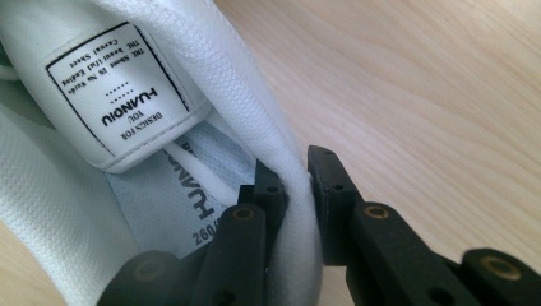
- so where's the sneaker relative to the camera? x, y, z please, in centimeters, axes x right, y down, z forward.
= (-5.6, -2.0, 12.8)
- camera frame is x right, y down, z forward. where is the printed tongue label, in centimeters?
= (-6.7, -3.0, 12.1)
